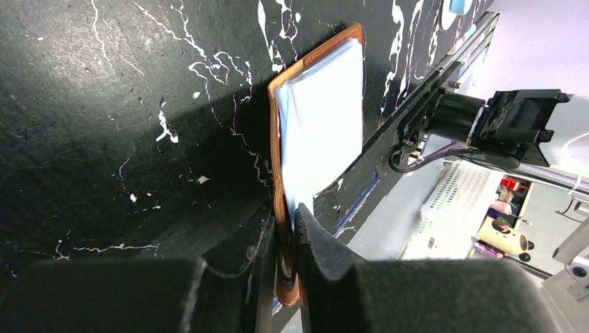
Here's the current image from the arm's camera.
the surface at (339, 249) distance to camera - 3.4 inches
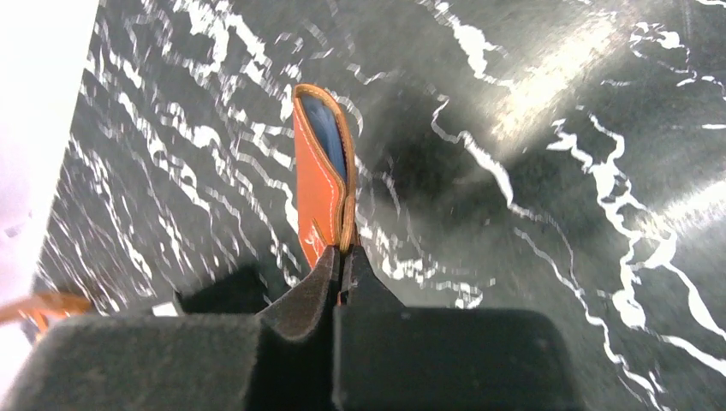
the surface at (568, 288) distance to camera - 8.2 inches
